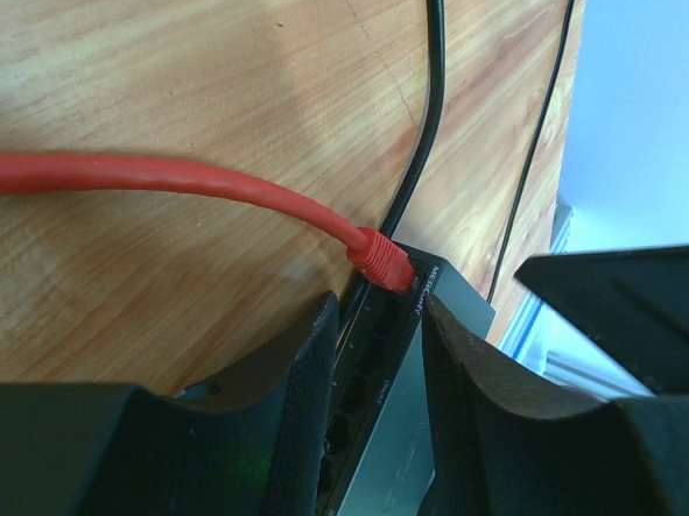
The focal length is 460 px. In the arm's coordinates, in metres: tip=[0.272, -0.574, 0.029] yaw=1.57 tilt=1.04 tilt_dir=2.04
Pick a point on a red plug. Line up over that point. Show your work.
Red plug: pixel (385, 264)
Spot straight below the gripper: (350, 291)
Error right in the image ≈ 0.003 m
Error up in the image ≈ 0.013 m
Image right, in the arm's axes = (cos(yaw), sin(yaw)) = (cos(1.57), sin(1.57)) = (0.001, 1.000)
Image up, in the arm's axes = (-sin(yaw), cos(yaw)) = (-1.000, 0.001)
Move = error right × image right + error up × image up = 0.003 × (0.001, 1.000) + 0.013 × (-1.000, 0.001) = (-0.013, 0.003) m
New position = tip + move = (0.272, -0.574) + (-0.013, 0.003) = (0.259, -0.571) m
Length of the move = √((-0.013)² + 0.003²) = 0.013 m
Lined up to begin with (within 0.02 m)? 0.013 < 0.02, so yes
